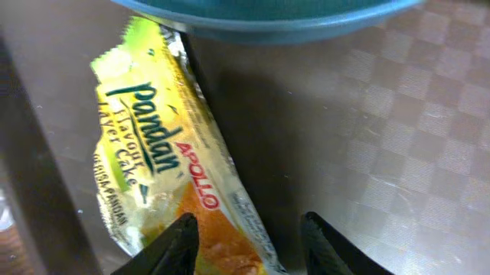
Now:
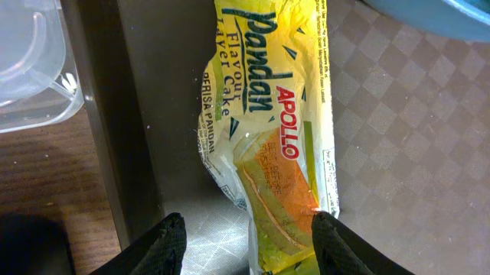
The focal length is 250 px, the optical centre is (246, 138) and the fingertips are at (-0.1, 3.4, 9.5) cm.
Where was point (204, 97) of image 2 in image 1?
[98, 176]
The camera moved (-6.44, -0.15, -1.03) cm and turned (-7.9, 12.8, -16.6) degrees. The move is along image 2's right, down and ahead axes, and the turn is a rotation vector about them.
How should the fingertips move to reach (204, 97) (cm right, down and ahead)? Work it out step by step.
Match in image 1: (98, 176)
Lens distortion: small
Without the rotation = (98, 176) rotated by (7.9, -12.8, 16.6) degrees = (9, 84)
Parallax in x = 9 - 204 = -195 px
Pixels from centre = 9 - 246 = -237 px
Depth = (focal length · move right - pixels from centre · move ahead) / parallax = (250 · (-6.44) - (-237) · (-1.03)) / (-195) = (-1610 - 244.11) / (-195) = -1854.11 / (-195) = 9.5 cm
Right of the camera = (x - centre x) · depth / focal length = (204 - 246) · 9.5 / 250 = -1.6 cm
Down from the camera = (y - centre y) · depth / focal length = (97 - 138) · 9.5 / 250 = -1.6 cm
Offset = (right, down, depth) - fingertips = (-1.6, -1.6, 9.5) - (-0.1, 3.4, 9.5) = (-1.5, -5.0, 0.0) cm
Between the fingers? no
